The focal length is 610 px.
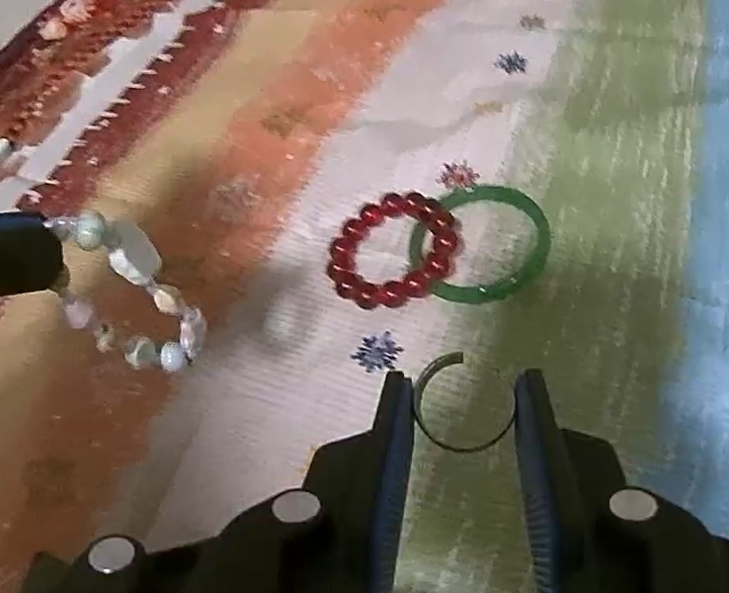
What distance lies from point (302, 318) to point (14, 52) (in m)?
0.627

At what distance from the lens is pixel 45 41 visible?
0.631 metres

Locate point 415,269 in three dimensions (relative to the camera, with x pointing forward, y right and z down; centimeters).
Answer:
(30.9, 2.6, -1.4)

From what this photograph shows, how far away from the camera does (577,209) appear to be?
30.5 centimetres

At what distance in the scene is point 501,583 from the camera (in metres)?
0.211

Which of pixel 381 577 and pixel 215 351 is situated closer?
pixel 381 577

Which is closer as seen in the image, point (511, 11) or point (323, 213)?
point (323, 213)

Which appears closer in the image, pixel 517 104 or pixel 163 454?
pixel 163 454

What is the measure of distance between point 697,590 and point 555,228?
0.260m

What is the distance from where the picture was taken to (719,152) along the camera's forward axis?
0.298 m

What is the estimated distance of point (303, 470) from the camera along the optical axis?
0.856ft

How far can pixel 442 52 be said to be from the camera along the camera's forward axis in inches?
16.37

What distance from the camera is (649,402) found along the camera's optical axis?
0.235 m

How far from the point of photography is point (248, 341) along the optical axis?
309 mm

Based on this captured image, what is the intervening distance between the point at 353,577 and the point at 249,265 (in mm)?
276

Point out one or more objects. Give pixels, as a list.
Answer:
- pale beaded bracelet (137, 299)
- thin dark wire ring (458, 408)

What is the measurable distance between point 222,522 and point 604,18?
0.421 meters

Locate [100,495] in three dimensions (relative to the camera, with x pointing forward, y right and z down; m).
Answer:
(0.269, -0.133, 0.098)
